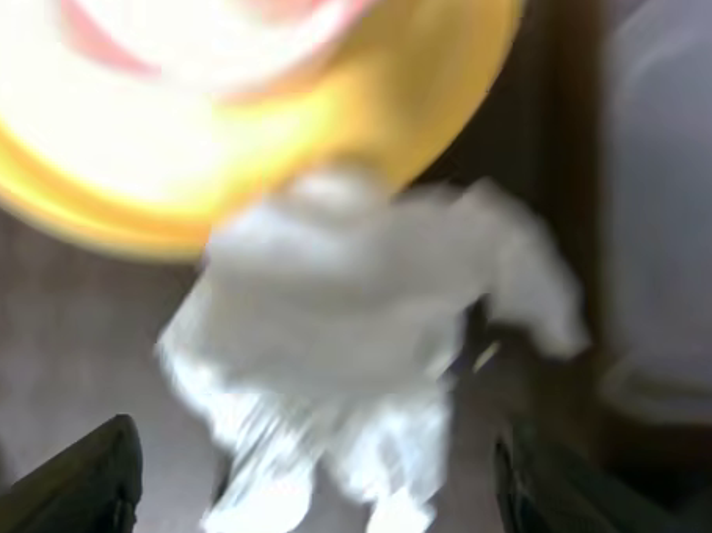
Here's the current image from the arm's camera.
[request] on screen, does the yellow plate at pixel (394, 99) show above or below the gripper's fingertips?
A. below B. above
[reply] B.
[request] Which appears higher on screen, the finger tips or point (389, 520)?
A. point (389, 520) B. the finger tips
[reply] B.
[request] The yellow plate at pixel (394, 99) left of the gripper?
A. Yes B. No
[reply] B.
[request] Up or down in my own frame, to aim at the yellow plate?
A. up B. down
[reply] A.
